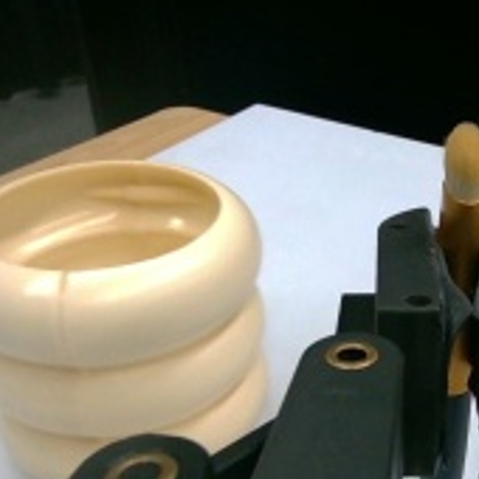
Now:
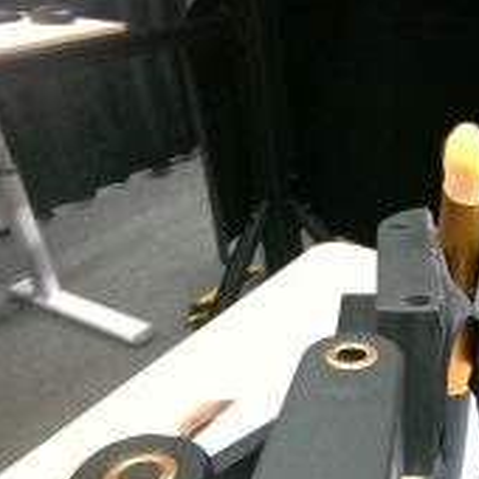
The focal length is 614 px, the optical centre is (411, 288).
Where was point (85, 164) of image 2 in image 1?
out of view
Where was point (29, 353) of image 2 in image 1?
out of view
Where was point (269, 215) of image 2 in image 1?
hidden
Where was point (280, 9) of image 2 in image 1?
out of view
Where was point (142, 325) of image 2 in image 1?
hidden
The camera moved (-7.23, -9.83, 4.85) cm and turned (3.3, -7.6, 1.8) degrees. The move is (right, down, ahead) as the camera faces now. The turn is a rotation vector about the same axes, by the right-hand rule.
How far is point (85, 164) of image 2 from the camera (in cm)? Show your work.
In image 1: out of view, so can't triangulate
Depth by eye ≈ 227.4 cm
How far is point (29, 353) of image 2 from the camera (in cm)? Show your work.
In image 1: out of view, so can't triangulate
Depth by eye ≈ 156.9 cm
